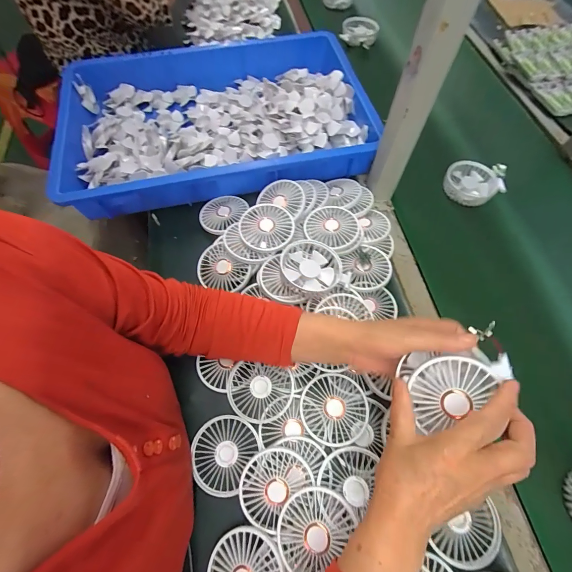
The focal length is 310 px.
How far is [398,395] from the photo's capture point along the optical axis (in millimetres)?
309

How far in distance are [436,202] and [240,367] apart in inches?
19.07

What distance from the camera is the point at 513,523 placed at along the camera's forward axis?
363 mm

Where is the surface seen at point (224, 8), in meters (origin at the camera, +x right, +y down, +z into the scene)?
(-0.169, -0.758, 0.836)

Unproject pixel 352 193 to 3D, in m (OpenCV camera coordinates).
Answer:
(0.118, -0.164, 0.545)

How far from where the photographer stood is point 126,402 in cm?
26.3

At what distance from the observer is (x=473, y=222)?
55.8 centimetres

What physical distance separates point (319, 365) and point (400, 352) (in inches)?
5.35

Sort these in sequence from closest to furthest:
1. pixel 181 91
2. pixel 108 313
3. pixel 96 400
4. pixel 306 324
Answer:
1. pixel 96 400
2. pixel 108 313
3. pixel 306 324
4. pixel 181 91

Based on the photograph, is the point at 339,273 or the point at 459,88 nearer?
the point at 339,273

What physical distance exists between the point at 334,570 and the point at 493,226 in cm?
55.2

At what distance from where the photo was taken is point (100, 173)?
544mm

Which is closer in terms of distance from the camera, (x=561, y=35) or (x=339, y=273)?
(x=339, y=273)

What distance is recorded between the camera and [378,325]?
0.325 metres

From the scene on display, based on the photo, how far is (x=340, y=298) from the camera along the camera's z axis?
45.1 centimetres

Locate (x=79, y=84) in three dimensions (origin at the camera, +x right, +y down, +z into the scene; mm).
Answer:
(-417, -406, 619)

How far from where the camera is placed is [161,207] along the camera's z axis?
22.07 inches

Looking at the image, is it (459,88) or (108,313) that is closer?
(108,313)

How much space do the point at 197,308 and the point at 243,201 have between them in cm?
26.5

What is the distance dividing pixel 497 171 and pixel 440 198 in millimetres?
138

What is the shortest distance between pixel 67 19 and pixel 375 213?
2.984ft

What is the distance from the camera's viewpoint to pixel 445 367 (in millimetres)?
304

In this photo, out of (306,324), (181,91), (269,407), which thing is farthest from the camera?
(181,91)
